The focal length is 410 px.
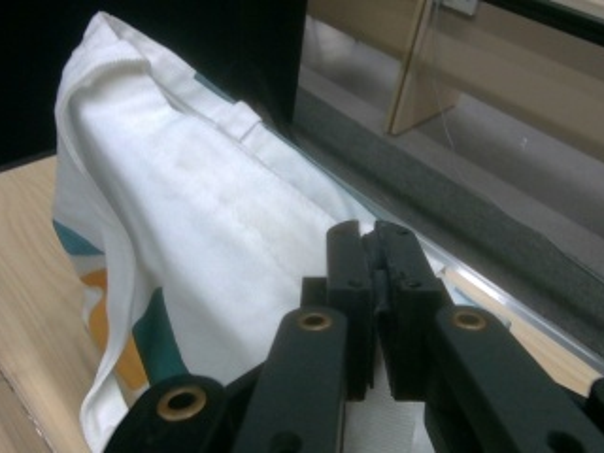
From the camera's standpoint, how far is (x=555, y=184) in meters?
1.654

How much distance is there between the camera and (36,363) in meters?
0.375

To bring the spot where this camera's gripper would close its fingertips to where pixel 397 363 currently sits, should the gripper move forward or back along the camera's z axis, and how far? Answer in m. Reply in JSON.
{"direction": "back", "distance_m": 0.037}

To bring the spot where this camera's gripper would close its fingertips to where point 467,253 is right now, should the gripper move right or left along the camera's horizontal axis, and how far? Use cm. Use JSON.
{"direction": "right", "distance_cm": 53.8}

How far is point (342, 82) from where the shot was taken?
6.926 feet

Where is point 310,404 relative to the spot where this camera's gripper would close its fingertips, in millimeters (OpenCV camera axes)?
(-15, 16, -60)

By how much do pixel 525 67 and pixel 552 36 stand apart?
0.380ft

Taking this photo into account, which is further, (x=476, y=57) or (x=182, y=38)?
(x=476, y=57)

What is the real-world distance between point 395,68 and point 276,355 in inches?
96.72

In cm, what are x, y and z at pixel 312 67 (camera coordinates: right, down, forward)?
(6.0, -85.8, 220.5)

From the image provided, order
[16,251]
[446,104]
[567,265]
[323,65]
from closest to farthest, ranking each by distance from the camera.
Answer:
[16,251]
[567,265]
[446,104]
[323,65]

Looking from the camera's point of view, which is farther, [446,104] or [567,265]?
[446,104]

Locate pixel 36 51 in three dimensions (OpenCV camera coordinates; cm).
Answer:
(-56.8, -37.6, 91.4)

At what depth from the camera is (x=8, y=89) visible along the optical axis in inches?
36.02

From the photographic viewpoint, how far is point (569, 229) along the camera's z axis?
146.1cm

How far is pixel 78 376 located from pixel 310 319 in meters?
0.376

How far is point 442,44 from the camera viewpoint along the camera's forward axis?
58.34 inches

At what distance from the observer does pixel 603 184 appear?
5.523ft

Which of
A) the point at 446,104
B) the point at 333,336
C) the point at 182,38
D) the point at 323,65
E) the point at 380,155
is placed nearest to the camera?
the point at 333,336

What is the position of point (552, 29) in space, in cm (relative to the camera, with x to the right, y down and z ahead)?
(76.6, -60.4, 120.0)

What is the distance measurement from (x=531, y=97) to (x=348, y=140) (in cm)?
70.7

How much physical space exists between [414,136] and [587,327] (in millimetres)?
1014

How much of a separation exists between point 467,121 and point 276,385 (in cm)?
213.1

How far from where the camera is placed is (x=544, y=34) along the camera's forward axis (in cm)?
122.3

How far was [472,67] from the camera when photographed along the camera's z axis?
4.713 ft

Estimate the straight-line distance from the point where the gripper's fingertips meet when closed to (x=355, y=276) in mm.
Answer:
31

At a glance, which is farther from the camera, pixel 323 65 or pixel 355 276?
pixel 323 65
